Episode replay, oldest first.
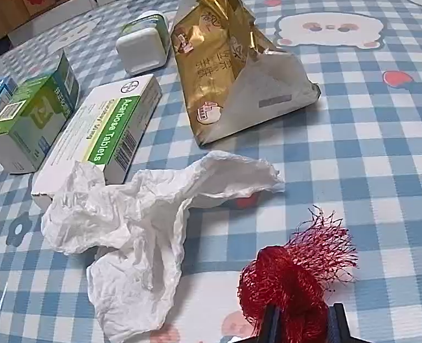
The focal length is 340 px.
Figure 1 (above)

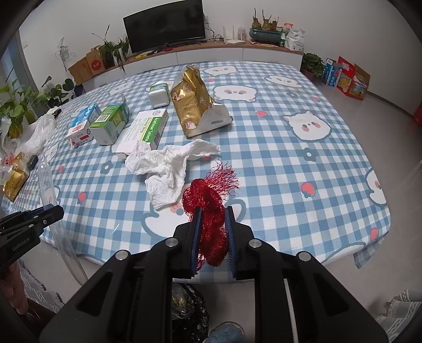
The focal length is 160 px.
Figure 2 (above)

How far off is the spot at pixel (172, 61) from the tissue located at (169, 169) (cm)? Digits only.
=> 140.0
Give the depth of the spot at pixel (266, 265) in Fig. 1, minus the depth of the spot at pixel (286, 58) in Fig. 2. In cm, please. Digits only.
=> -98.4
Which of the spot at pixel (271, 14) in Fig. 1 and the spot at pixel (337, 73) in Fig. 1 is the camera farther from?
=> spot at pixel (271, 14) in Fig. 1
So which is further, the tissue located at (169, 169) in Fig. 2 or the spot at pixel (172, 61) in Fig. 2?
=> spot at pixel (172, 61) in Fig. 2
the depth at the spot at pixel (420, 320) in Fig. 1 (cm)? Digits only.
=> 11.4
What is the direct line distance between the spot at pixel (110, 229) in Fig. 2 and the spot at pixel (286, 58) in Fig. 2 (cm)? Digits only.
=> 163.8
